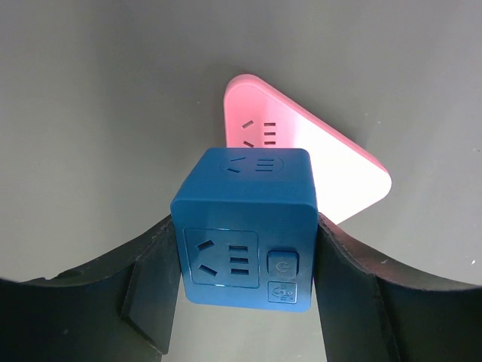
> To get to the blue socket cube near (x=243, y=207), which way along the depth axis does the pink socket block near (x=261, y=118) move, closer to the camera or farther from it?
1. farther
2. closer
2
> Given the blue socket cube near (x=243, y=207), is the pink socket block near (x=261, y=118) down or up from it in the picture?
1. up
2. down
1
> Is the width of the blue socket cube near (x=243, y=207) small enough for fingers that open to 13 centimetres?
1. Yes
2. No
1
